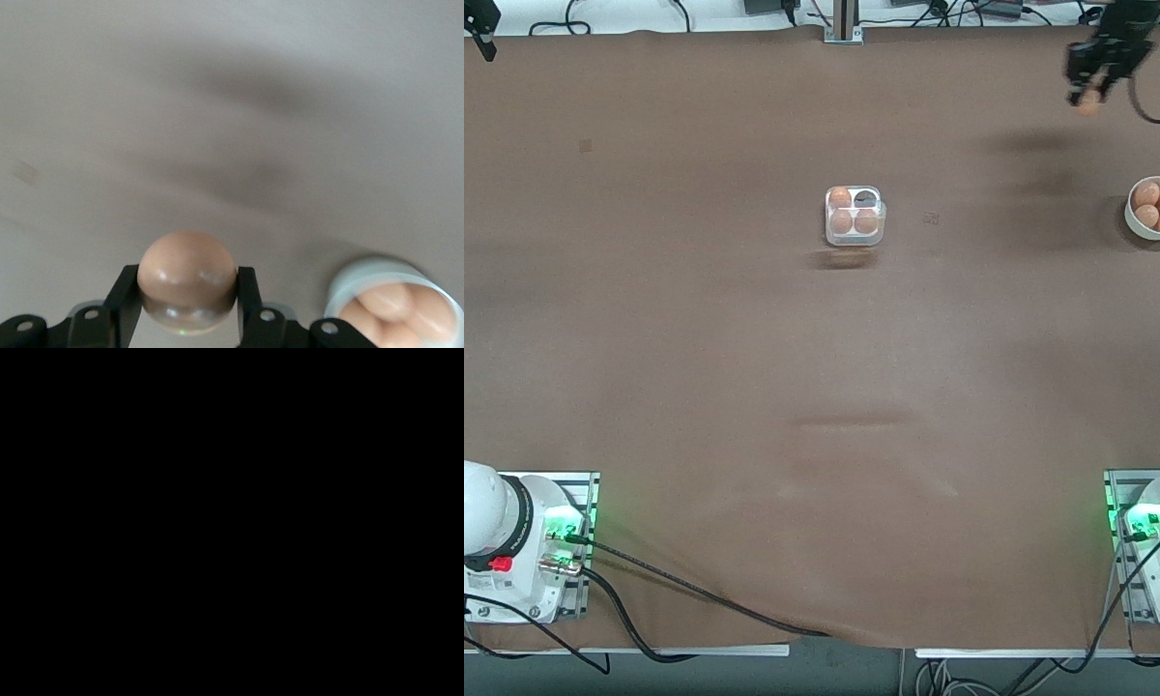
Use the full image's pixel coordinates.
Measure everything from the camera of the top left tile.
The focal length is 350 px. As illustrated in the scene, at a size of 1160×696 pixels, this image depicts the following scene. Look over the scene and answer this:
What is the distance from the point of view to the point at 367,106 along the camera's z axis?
0.313 meters

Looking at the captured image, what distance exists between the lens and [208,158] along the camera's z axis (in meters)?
0.345

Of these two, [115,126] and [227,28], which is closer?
[227,28]

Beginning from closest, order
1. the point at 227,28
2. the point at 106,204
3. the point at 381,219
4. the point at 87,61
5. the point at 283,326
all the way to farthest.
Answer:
the point at 283,326, the point at 227,28, the point at 87,61, the point at 381,219, the point at 106,204

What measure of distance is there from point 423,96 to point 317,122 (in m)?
0.091

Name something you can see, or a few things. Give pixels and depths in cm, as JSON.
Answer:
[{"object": "egg", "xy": [187, 277], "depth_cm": 14.0}]

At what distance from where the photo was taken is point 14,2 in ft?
1.007

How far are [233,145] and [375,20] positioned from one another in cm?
16.1

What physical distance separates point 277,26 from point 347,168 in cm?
14.6

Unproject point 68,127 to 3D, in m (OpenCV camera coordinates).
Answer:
(-0.167, -0.048, 0.347)

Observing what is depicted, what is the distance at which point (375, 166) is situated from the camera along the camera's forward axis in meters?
0.332

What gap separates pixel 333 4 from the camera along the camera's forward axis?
0.285 metres

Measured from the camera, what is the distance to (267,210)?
359 mm

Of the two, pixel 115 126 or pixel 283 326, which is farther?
pixel 115 126

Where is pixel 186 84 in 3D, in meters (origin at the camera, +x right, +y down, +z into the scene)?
(-0.042, -0.084, 0.320)

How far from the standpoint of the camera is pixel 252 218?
1.194ft

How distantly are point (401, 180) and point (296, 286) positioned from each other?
15.6 centimetres

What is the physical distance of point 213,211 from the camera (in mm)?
365
